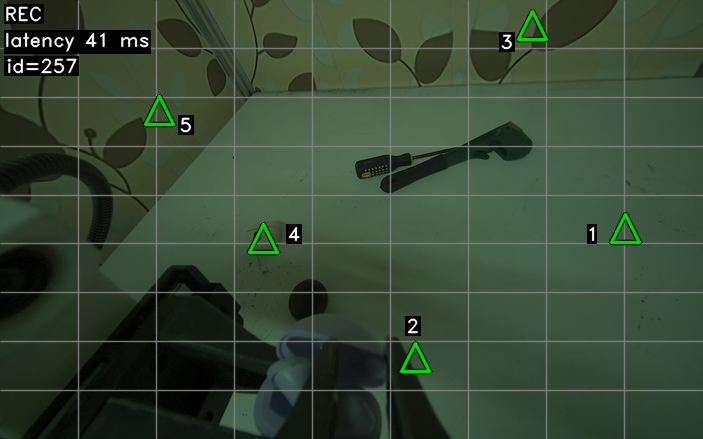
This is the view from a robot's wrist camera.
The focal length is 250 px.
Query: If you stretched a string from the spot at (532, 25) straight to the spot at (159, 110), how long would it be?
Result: around 76.7 cm
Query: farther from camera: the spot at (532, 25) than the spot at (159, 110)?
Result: no
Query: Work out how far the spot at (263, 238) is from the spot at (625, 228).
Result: around 45.4 cm
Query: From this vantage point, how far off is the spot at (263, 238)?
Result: around 36.7 cm
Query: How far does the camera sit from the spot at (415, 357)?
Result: around 25.8 cm
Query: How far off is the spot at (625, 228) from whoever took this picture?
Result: around 28.0 cm
